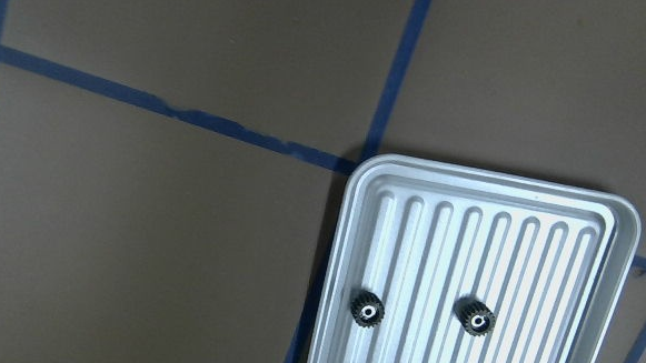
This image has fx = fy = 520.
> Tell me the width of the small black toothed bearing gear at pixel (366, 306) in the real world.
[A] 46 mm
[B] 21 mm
[B]
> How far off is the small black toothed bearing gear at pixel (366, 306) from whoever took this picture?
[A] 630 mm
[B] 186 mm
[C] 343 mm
[C]
